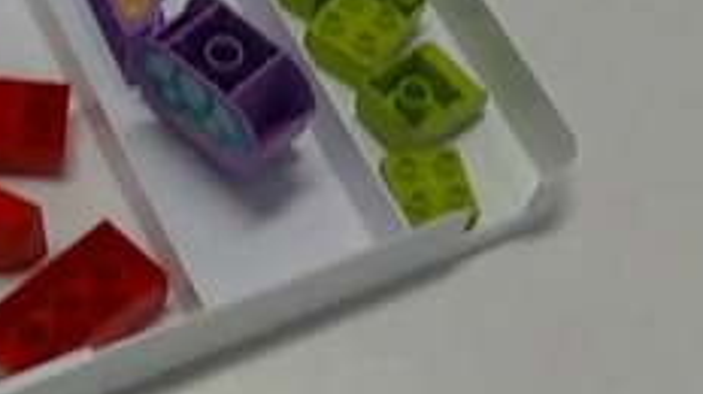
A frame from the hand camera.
The answer for where the red lego at pixel <95, 295> is vertically in the image relative to the purple lego at pixel <231, 92> is down.
The purple lego at pixel <231, 92>, as compared with the red lego at pixel <95, 295>, is found further to the right in the image.
